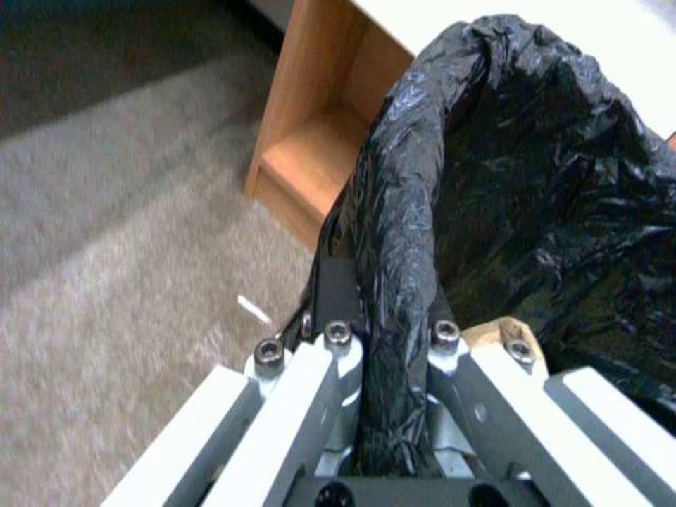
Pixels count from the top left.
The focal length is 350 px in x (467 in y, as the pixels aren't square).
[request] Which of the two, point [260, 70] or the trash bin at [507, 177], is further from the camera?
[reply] point [260, 70]
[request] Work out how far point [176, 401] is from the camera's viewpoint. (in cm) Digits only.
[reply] 37.9
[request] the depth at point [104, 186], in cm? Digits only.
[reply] 46.5
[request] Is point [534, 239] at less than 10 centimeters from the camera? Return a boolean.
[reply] False
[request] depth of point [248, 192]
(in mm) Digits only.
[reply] 556
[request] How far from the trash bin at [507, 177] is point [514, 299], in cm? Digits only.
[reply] 6.1
